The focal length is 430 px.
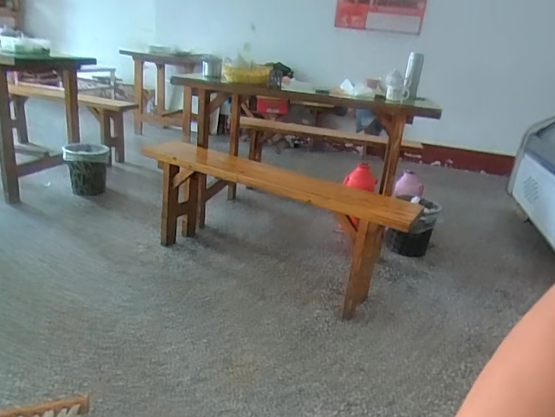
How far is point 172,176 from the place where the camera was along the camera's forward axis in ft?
6.155

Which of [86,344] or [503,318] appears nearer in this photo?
[86,344]

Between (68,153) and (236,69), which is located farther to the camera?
(68,153)

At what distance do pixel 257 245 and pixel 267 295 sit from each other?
0.438 m

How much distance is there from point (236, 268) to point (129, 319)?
0.527 meters

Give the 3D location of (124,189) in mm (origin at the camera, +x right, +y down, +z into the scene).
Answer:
(-956, -116, 2666)

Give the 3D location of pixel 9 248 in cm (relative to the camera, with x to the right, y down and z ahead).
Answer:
(-112.3, 16.7, 179.0)

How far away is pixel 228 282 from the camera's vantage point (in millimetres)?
1741

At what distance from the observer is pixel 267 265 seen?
188.2cm

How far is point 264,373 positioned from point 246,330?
206mm

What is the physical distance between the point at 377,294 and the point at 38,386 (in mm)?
1226

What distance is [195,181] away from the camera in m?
1.984

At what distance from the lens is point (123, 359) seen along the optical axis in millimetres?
1283

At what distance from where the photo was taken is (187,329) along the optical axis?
1.437 m

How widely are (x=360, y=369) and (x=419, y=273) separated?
0.786 m

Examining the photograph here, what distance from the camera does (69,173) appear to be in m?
2.500

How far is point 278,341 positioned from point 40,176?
1.928 metres

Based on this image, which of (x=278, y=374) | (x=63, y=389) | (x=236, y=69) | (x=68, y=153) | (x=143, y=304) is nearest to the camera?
(x=63, y=389)

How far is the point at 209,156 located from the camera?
1872 mm

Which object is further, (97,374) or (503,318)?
(503,318)

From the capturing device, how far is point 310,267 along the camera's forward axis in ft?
6.316

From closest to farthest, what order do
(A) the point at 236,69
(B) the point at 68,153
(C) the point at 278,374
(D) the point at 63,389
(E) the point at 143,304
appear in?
(D) the point at 63,389, (C) the point at 278,374, (E) the point at 143,304, (A) the point at 236,69, (B) the point at 68,153

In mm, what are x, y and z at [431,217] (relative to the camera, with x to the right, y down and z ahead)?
(746, 42, 2066)
